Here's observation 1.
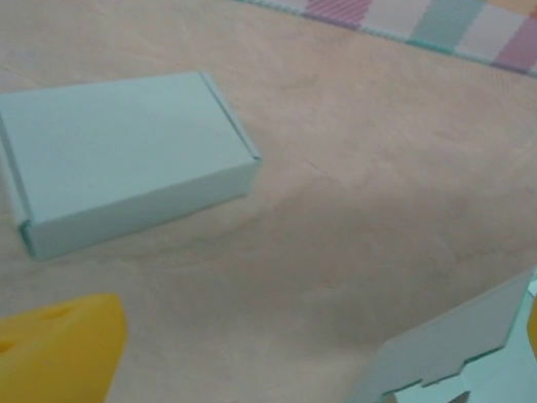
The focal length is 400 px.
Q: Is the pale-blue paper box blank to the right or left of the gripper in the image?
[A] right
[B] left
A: [B]
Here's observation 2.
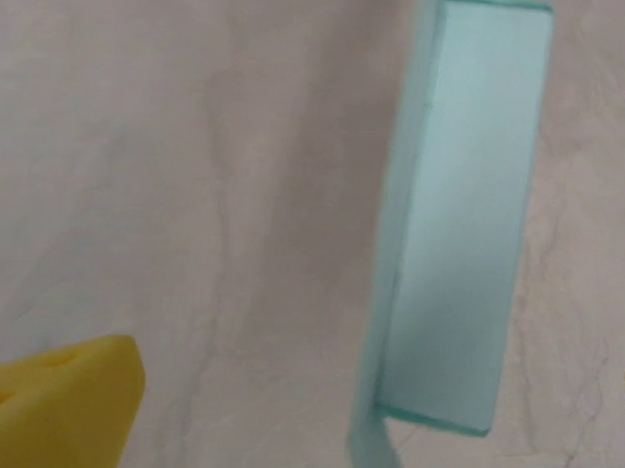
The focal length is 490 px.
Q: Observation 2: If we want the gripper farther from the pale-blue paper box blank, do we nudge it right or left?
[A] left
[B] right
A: [A]
